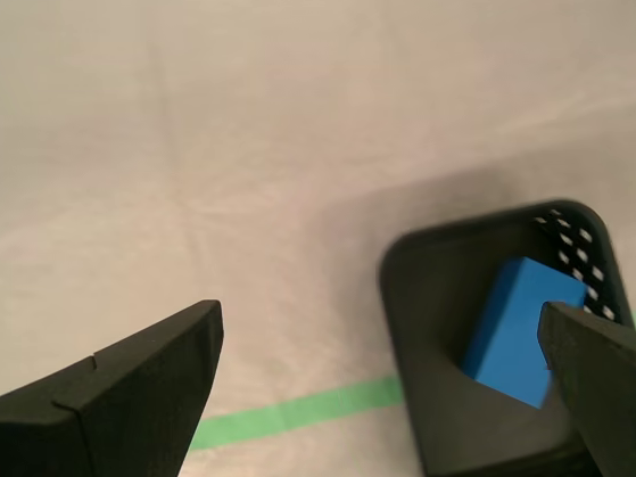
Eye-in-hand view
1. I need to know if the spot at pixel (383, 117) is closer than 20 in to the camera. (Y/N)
Y.
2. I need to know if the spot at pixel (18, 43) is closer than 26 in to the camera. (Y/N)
Y.
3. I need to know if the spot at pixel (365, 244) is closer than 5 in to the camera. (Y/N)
N.
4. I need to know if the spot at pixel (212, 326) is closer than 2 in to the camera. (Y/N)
N.
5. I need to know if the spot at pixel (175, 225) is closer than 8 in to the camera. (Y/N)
N.
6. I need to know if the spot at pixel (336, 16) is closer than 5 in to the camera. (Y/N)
N.
